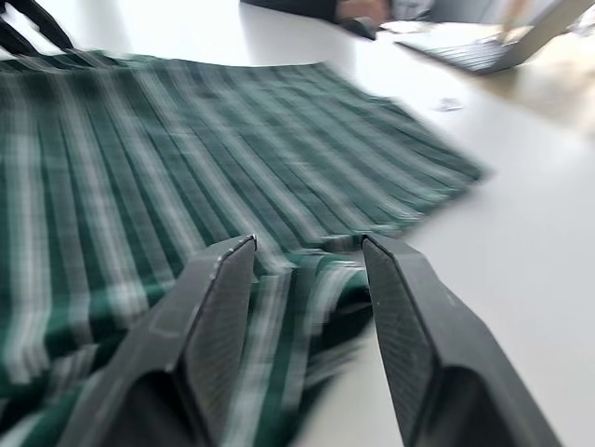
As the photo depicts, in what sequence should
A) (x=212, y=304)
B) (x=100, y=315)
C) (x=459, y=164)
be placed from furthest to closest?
1. (x=459, y=164)
2. (x=100, y=315)
3. (x=212, y=304)

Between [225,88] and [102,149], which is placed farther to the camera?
[225,88]

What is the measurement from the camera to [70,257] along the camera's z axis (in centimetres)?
15.1

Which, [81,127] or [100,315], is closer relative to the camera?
[100,315]

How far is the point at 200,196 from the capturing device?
200mm

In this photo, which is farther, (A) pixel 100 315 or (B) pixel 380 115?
(B) pixel 380 115

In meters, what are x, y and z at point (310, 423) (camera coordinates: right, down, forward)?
(0.003, 0.077, 0.116)

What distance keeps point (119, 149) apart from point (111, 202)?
6.5 centimetres

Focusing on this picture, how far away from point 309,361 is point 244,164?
0.17 meters

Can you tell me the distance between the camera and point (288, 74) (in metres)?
0.39

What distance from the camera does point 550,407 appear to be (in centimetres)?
13.5

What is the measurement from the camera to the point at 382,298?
0.259 feet

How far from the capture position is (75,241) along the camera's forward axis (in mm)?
158

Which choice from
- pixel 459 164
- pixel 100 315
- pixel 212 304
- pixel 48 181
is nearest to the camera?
pixel 212 304

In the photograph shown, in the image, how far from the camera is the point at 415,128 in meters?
0.32

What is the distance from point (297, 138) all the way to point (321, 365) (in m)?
0.21

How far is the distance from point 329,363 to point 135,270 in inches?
4.38

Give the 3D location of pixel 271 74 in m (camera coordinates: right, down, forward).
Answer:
(-0.040, -0.219, 0.382)

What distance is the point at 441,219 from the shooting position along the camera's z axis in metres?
0.22

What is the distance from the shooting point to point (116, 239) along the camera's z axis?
0.534 ft

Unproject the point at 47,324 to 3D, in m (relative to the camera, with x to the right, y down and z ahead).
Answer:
(-0.112, 0.039, 0.123)

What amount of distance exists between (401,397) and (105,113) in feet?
1.03

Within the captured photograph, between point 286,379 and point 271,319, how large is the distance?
0.088ft
